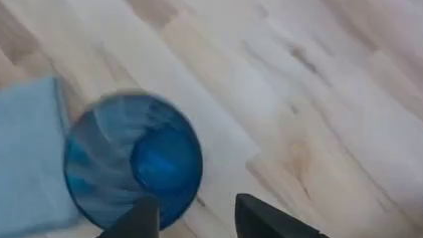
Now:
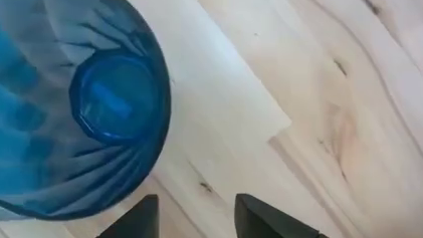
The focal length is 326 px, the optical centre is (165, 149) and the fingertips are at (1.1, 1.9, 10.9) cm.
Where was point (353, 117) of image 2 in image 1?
[307, 147]
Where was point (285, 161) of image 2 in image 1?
[260, 181]
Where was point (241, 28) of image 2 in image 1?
[220, 87]
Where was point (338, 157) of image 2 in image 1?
[299, 177]
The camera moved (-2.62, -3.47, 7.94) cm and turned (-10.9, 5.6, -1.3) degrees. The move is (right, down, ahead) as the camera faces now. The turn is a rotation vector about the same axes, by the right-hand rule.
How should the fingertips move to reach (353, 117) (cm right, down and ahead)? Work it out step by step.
Same point in image 1: (307, 147)
Lens distortion: small
With the camera's turn undone = (307, 147) rotated by (10.9, -5.6, 1.3) degrees = (273, 88)
Parallax in x = 273 - 353 = -80 px
Pixels from centre = 273 - 165 = 108 px
Depth = (focal length × move right - pixels from centre × move ahead) / parallax = (326 × (-2.62) - 108 × 7.94) / (-80) = (-854.12 - 857.52) / (-80) = -1711.64 / (-80) = 21.4 cm
Right of the camera = (x - centre x) × depth / focal length = (353 - 165) × 21.4 / 326 = 12.3 cm
Down from the camera = (y - centre y) × depth / focal length = (117 - 149) × 21.4 / 326 = -2.1 cm
Offset = (right, down, depth) - fingertips = (12.3, -2.1, 21.4) - (1.1, 1.9, 10.9) = (11.2, -4.0, 10.5) cm
If I closed now, would that point be between the fingertips? no
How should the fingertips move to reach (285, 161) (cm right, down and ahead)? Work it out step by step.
Same point in image 1: (260, 181)
Lens distortion: small
With the camera's turn undone = (260, 181) rotated by (10.9, -5.6, 1.3) degrees = (226, 120)
Parallax in x = 226 - 285 = -59 px
Pixels from centre = 226 - 165 = 61 px
Depth = (focal length × move right - pixels from centre × move ahead) / parallax = (326 × (-2.62) - 61 × 7.94) / (-59) = (-854.12 - 484.34) / (-59) = -1338.46 / (-59) = 22.7 cm
Right of the camera = (x - centre x) × depth / focal length = (285 - 165) × 22.7 / 326 = 8.4 cm
Down from the camera = (y - centre y) × depth / focal length = (161 - 149) × 22.7 / 326 = 0.8 cm
Offset = (right, down, depth) - fingertips = (8.4, 0.8, 22.7) - (1.1, 1.9, 10.9) = (7.3, -1.1, 11.8) cm
If I closed now, would that point be between the fingertips? no
